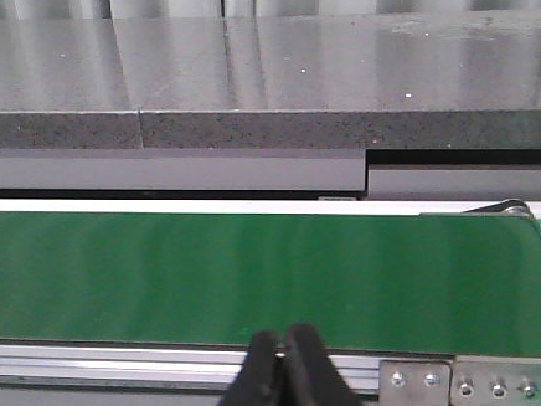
**Please say if the metal bracket at (412,386) is on the left or right of the tool. Tell me briefly.**
Going by the photo, right.

**To aim the TCP right at the metal bracket at (412,386), is that up or down in the image? Answer in a sentence.**
Move down in the image.

**What distance separates the metal bracket at (412,386) from the camera? Answer in a sentence.**
Its depth is about 29.0 centimetres.

